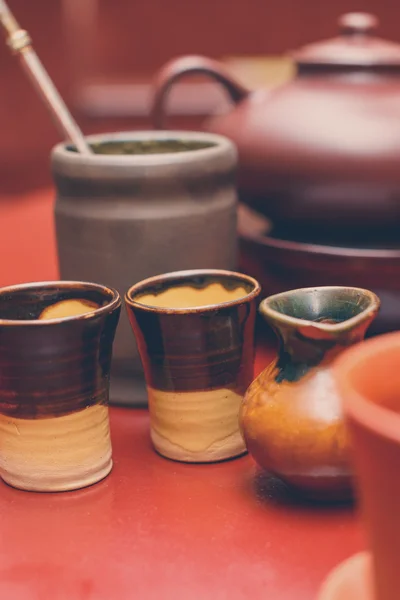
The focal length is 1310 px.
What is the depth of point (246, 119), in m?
0.671
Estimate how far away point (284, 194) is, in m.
0.647
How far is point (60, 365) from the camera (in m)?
0.500
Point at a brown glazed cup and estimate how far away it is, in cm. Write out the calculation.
Pixel: (195, 359)
Edge pixels: (193, 271), (199, 461)
Size in pixels = √((199 - 193)² + (461 - 271)²) = 190 px
Real size ≈ 7.7 cm
Distance from the camera = focal length · real size / size in pixels = 1310 · 7.7 / 190 = 53.1 cm
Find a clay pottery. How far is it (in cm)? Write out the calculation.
Pixel: (144, 218)
Edge pixels: (112, 400), (170, 132)
Size in pixels = √((170 - 112)² + (400 - 132)²) = 274 px
Real size ≈ 12.0 cm
Distance from the camera = focal length · real size / size in pixels = 1310 · 12.0 / 274 = 57.4 cm
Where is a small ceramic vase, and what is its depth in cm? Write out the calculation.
Pixel: (306, 389)
Edge pixels: (294, 487), (322, 287)
Size in pixels = √((322 - 294)² + (487 - 287)²) = 202 px
Real size ≈ 7.6 cm
Distance from the camera = focal length · real size / size in pixels = 1310 · 7.6 / 202 = 49.3 cm
